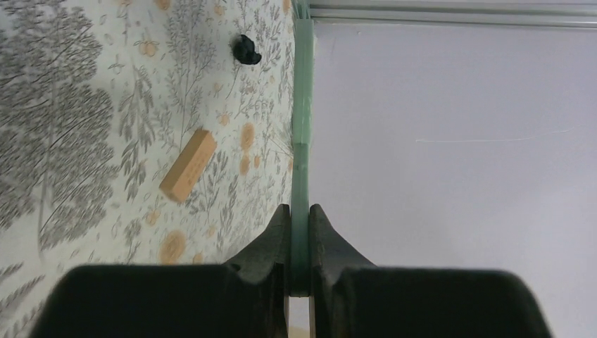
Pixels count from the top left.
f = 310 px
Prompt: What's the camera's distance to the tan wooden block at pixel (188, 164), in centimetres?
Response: about 29.2 cm

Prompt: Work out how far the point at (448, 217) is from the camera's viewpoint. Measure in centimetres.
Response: about 56.7 cm

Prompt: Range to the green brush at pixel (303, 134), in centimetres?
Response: about 15.8 cm

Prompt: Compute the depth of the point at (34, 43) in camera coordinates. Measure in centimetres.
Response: about 16.7 cm

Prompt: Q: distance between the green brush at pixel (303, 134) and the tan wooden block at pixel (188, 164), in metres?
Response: about 0.173 m

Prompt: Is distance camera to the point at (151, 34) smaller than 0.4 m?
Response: yep

